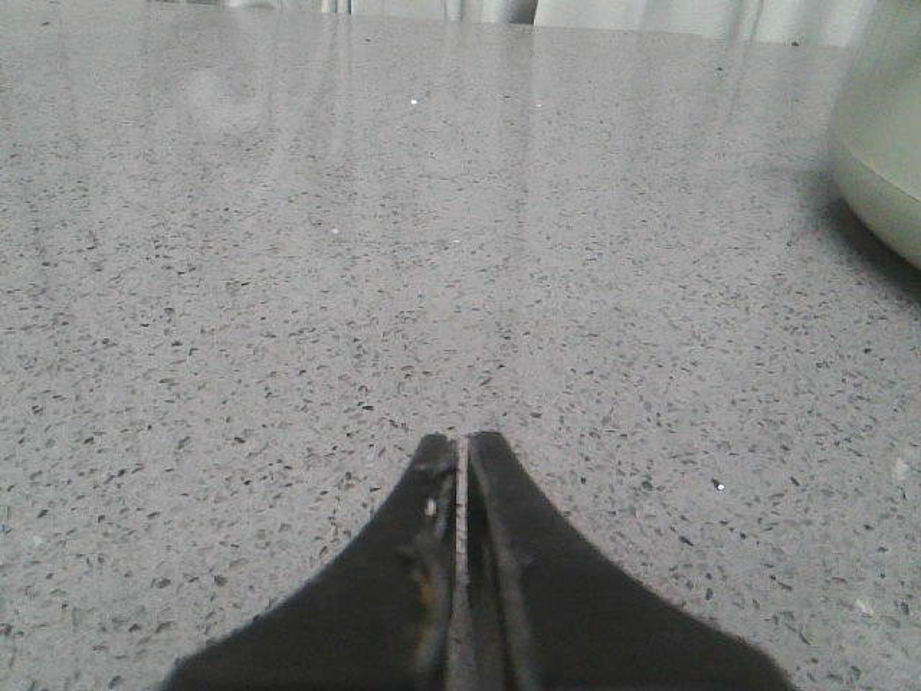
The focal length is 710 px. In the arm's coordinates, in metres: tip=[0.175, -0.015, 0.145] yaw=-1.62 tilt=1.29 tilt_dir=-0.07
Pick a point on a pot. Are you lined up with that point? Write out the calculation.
Pot: pixel (881, 137)
Spot straight below the gripper: (436, 646)
Gap right in the picture: about 0.146 m
Gap up in the picture: about 0.163 m
Picture right, in the arm's axes = (cos(yaw), sin(yaw)) = (cos(-1.62), sin(-1.62)) = (-0.049, -0.999)
Picture up, in the arm's axes = (-sin(yaw), cos(yaw)) = (0.999, -0.049)
Move = gap right * picture right + gap up * picture up = 0.146 * (-0.049, -0.999) + 0.163 * (0.999, -0.049) = (0.156, -0.154) m
New position = tip + move = (0.175, -0.015) + (0.156, -0.154) = (0.331, -0.169) m
Length of the move = sqrt(0.156^2 + (-0.154)^2) = 0.219 m
Lined up (within 0.02 m)? 0.219 >= 0.02, so no
